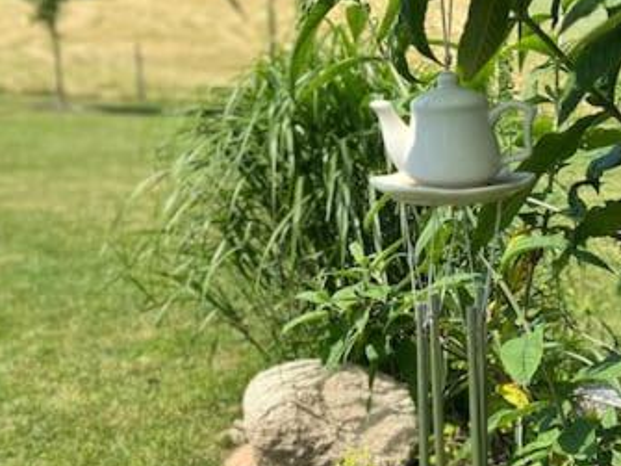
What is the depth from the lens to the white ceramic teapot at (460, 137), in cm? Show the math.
Edges: (371, 110), (532, 110)
Real size parallel to the image plane ≈ 16.4 cm
Size in pixels = 532 - 371 = 161 px
Focal length ≈ 1130 px
Distance = focal length × real size / size in pixels = 1130 × 16.4 / 161 = 115.1 cm
